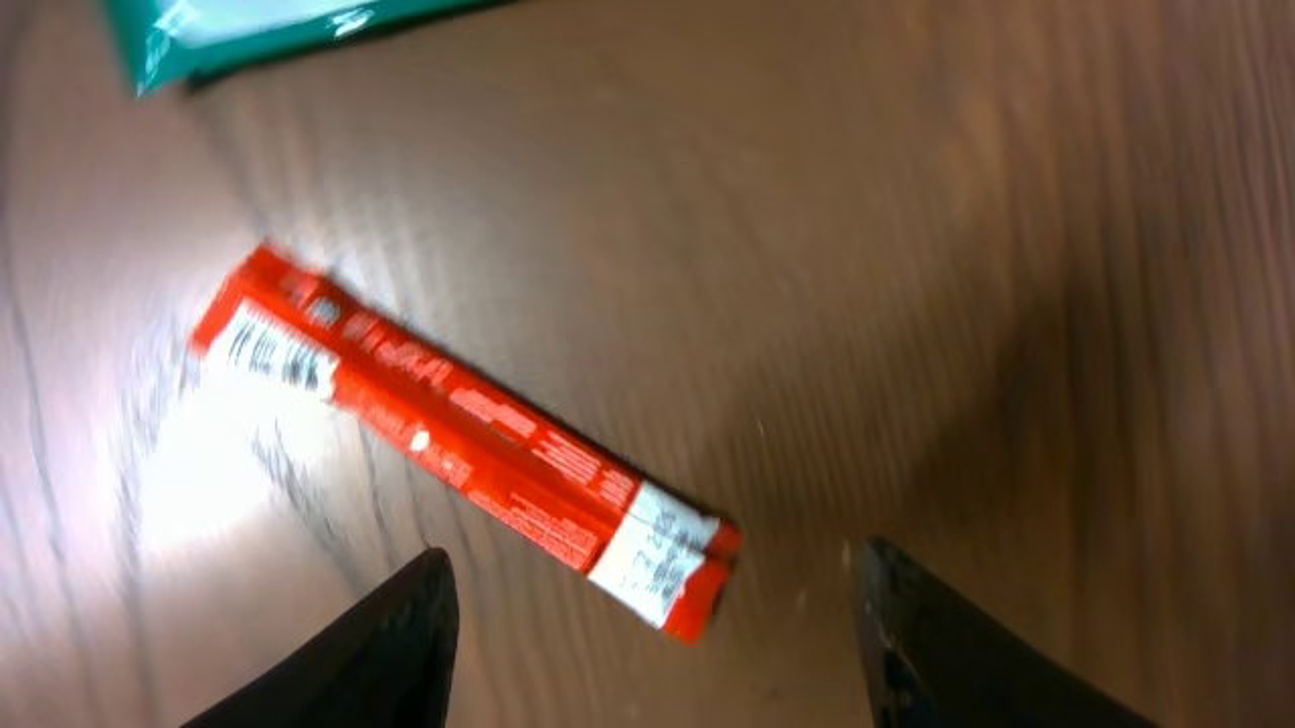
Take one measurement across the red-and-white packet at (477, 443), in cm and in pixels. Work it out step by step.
True size: about 15.9 cm
Opposite edges: (221, 290), (719, 589)
Size in the image = sqrt((719 - 221)^2 + (589 - 290)^2) = 581 px
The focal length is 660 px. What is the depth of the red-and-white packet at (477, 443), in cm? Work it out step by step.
Depth = focal length * true size / size in the image = 660 * 15.9 / 581 = 18.1 cm
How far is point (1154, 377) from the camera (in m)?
0.188
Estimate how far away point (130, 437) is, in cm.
18.1
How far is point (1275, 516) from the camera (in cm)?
19.1
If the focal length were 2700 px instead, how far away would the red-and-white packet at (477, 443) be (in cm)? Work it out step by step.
Depth = focal length * true size / size in the image = 2700 * 15.9 / 581 = 73.9 cm
